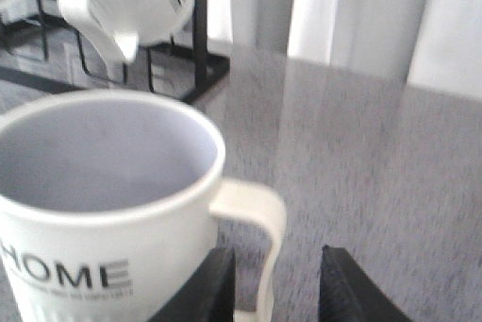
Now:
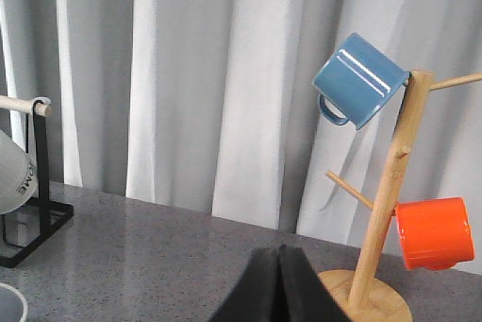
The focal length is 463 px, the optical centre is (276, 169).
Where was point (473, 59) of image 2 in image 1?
out of view
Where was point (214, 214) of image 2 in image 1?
[412, 85]
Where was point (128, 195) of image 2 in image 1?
[291, 54]
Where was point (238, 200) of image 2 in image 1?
[456, 61]
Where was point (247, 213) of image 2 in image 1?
[467, 82]
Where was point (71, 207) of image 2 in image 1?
[226, 59]
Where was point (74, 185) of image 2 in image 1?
[222, 41]
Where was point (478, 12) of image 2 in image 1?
out of view
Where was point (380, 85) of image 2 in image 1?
out of view
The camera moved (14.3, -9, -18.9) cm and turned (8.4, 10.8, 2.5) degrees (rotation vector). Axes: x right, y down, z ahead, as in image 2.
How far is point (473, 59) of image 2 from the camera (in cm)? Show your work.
In image 1: out of view, so can't triangulate
Depth by eye ≈ 57.2 cm
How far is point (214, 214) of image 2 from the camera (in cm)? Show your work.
In image 1: (412, 85)
Lens distortion: small
Without the rotation = (412, 85) rotated by (-8.4, -10.8, -2.5) degrees = (318, 152)
Disparity in x = 318 − 214 = 104 px
Pixels from centre = 318 − 276 = 42 px
Depth = (focal length × move right − pixels from centre × move ahead) ÷ disparity = (463 × 14.3 − 42 × (-18.9)) ÷ 104 = (6620.9 − (-793.8)) ÷ 104 = 7414.7 ÷ 104 = 71.3 cm
